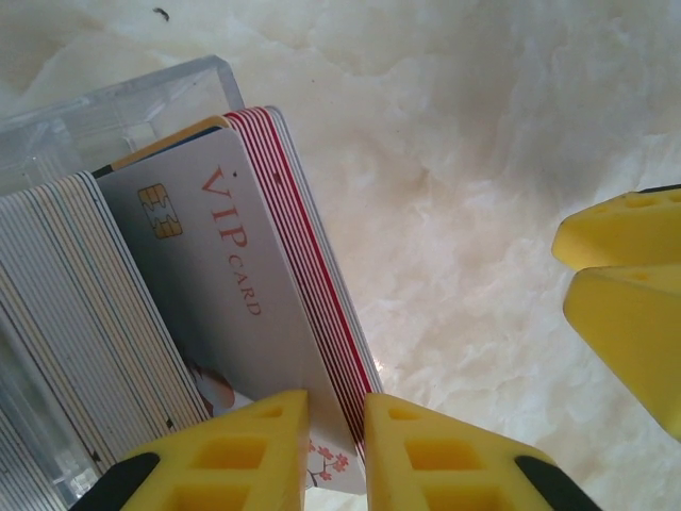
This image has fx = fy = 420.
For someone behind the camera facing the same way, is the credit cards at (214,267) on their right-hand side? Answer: no
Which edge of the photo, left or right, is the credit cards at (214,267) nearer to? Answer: left
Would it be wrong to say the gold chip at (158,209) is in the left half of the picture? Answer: no
